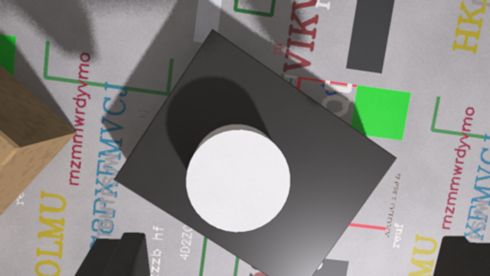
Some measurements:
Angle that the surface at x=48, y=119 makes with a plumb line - 0 degrees
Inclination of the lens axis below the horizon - 83 degrees
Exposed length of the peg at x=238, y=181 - 2cm
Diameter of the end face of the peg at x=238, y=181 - 3cm
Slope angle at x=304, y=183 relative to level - 0 degrees
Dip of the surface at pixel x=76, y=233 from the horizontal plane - 0 degrees
